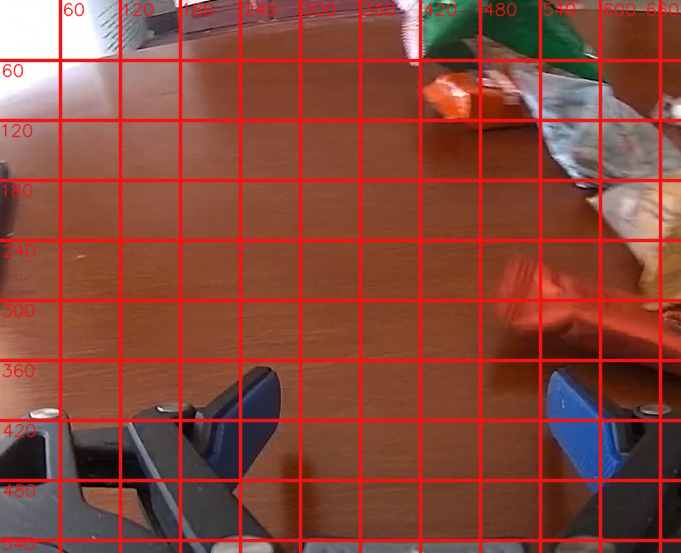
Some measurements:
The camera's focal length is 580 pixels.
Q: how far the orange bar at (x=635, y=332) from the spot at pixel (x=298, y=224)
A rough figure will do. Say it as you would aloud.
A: Six inches.
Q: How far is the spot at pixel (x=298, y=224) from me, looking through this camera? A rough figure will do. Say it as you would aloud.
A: Eleven inches.
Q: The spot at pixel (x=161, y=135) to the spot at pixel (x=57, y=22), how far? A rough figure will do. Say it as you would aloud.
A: Sixty-nine inches.
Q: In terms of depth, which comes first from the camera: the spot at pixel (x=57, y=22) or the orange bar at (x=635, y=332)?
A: The orange bar at (x=635, y=332).
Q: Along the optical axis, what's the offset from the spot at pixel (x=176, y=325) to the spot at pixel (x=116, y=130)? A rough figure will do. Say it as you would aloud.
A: Six inches.
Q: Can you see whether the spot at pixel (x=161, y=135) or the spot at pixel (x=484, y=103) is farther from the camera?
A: The spot at pixel (x=161, y=135).
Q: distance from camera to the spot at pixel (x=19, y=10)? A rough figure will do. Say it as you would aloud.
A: Sixty-five inches.
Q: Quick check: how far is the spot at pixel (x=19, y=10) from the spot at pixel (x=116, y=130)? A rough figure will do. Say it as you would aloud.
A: Seventy inches.
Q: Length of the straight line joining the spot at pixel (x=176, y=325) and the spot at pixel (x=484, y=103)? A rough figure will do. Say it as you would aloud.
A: Eight inches.
